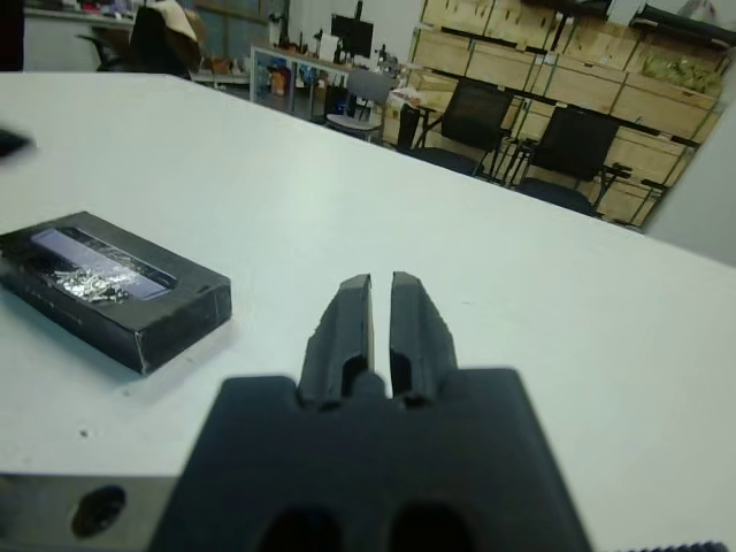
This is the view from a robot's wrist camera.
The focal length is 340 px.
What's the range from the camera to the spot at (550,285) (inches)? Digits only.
12.4
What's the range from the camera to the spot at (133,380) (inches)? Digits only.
5.9
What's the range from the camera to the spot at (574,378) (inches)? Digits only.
8.5
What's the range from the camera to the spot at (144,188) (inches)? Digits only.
11.7
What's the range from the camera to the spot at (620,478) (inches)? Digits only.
6.4
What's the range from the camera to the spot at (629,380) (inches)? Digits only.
9.0
